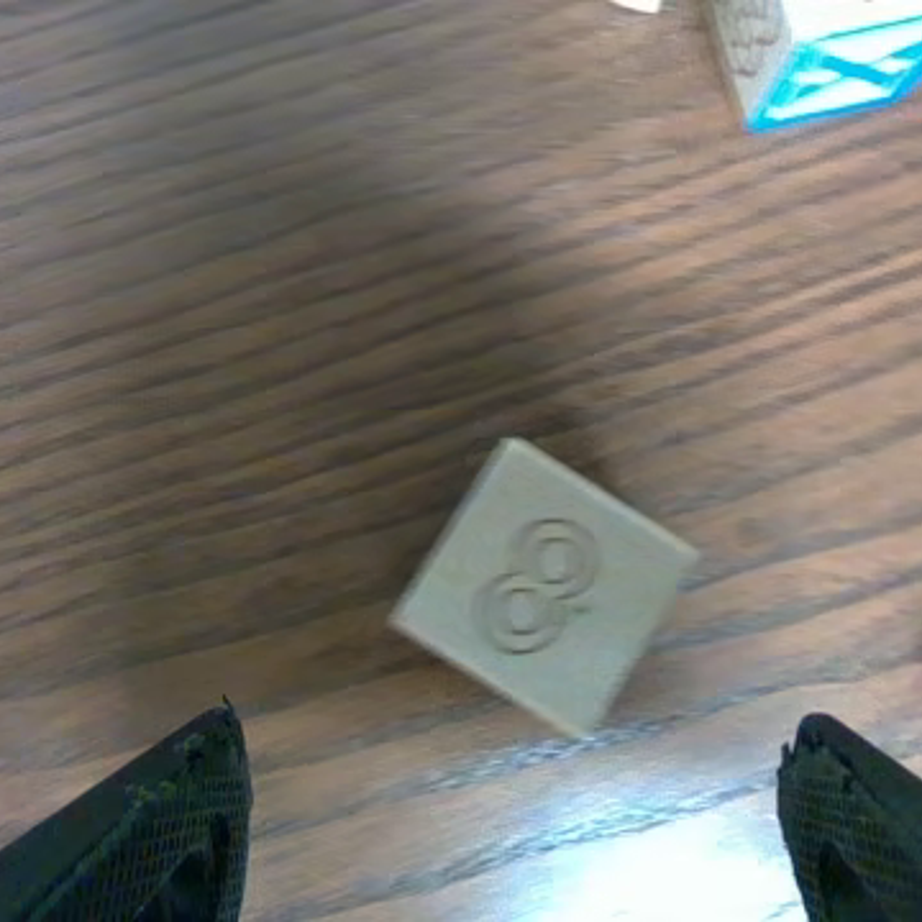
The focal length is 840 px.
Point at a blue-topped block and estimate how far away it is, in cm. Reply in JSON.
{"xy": [823, 55], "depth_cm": 13.1}
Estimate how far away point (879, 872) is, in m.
0.072
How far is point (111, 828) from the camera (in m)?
0.066
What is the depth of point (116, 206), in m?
0.145
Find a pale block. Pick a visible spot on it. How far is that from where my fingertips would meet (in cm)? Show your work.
Where the fingertips would meet: pixel (509, 756), depth: about 9.5 cm
Pale block: pixel (544, 590), depth: about 11.0 cm
Forward = object depth - fingertip depth = 11.0 - 9.5 = 1.5 cm
Right of the fingertips: about 0.4 cm
Down from the fingertips: about -1.7 cm
Distance = sqrt(forward^2 + right^2 + down^2) = sqrt(1.5^2 + 0.4^2 + (-1.7)^2) = 2.3 cm
